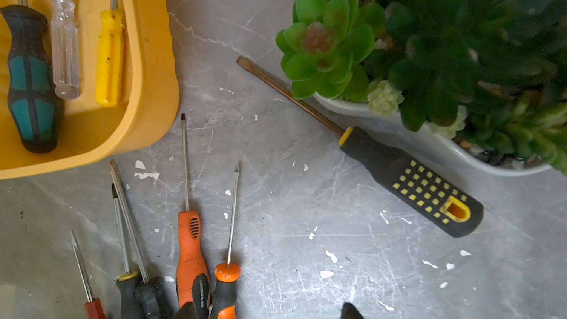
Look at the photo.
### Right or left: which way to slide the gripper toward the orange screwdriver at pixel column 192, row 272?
left

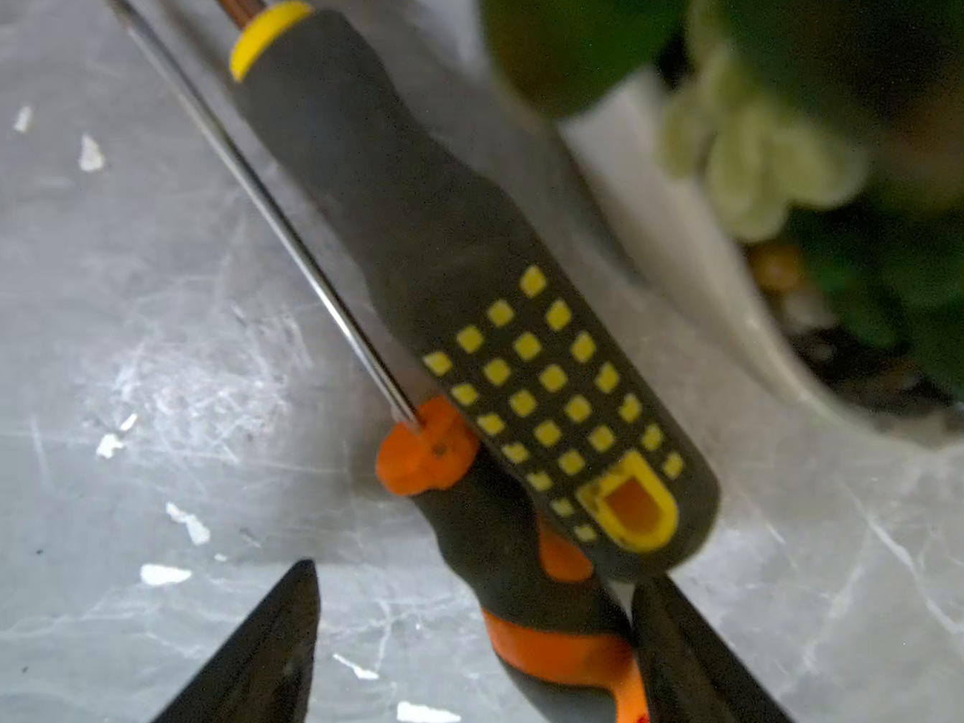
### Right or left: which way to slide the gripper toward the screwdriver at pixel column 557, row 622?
right

